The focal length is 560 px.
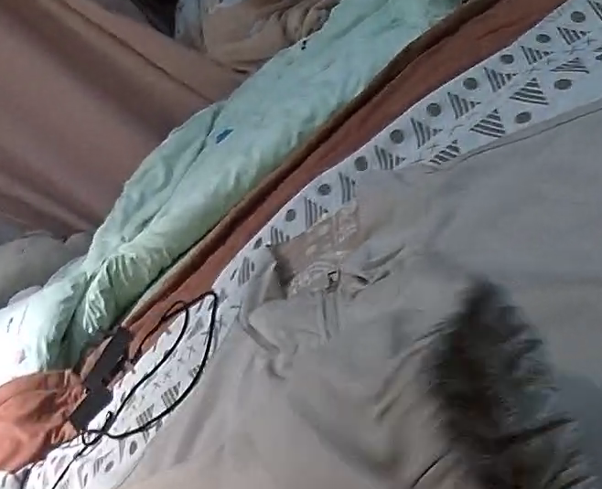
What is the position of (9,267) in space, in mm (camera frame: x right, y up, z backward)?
(-749, -9, -1315)

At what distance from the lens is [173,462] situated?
450 millimetres

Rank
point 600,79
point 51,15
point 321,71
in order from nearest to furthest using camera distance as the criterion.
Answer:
point 600,79 → point 321,71 → point 51,15

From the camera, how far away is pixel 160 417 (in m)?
0.556

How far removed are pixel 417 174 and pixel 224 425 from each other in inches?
9.88

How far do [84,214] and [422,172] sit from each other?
133.1 centimetres

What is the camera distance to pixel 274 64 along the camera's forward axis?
1.204m

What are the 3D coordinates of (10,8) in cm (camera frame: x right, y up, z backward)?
(-77.4, 66.5, -125.2)

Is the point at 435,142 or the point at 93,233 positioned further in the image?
the point at 93,233

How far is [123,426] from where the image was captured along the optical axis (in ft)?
2.008

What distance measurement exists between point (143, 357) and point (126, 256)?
301mm

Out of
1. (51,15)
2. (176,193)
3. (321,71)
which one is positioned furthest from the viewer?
(51,15)

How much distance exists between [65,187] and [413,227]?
1.351 meters

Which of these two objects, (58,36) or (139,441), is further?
(58,36)

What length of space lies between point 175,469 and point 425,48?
0.606 m

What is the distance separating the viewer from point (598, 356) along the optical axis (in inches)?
8.47

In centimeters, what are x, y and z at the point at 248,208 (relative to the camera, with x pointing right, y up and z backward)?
(-7.4, 5.2, -79.4)

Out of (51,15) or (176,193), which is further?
(51,15)

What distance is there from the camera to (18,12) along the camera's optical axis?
1.260 metres

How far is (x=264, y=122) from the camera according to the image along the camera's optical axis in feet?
3.166

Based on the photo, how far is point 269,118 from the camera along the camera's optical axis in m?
0.973

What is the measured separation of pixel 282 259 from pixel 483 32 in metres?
0.388

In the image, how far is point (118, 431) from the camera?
0.617 m
